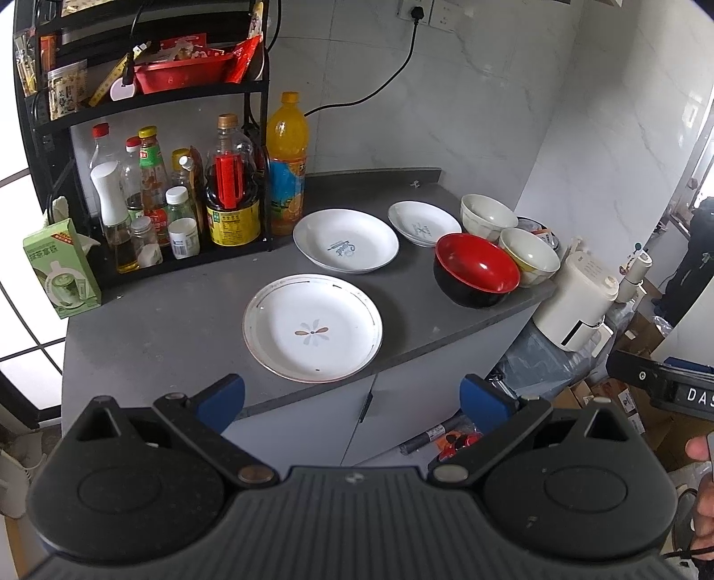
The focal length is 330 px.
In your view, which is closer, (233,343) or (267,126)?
(233,343)

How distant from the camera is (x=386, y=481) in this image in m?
0.057

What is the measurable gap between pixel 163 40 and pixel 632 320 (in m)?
1.916

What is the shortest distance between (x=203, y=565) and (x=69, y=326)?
0.632m

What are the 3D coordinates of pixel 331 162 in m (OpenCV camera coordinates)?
(-0.053, -0.351, 0.814)

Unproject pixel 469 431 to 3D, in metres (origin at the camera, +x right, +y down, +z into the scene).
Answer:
(0.412, 0.469, 1.062)

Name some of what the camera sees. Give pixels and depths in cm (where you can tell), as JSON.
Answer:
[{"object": "flower plate", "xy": [312, 328], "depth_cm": 51.7}, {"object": "black rack", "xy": [171, 95], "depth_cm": 38.5}, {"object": "green tissue box", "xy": [60, 267]}, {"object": "orange juice bottle", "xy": [287, 163], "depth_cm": 57.0}, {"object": "small plate", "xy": [424, 222], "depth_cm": 79.8}, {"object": "grey counter", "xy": [169, 312], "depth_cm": 50.3}]

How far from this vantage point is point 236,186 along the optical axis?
1.772 ft

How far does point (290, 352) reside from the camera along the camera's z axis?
1.573ft

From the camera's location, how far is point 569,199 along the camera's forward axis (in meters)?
1.107

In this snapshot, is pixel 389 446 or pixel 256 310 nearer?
pixel 256 310

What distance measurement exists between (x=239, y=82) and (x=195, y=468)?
534 millimetres

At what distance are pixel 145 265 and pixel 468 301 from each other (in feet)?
1.954

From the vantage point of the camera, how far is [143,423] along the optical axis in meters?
0.077

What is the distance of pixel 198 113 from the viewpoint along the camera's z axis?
0.568 m

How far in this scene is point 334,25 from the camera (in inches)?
21.60

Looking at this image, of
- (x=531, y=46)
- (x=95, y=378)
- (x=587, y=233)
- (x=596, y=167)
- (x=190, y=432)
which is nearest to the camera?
(x=190, y=432)

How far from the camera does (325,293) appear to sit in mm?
559
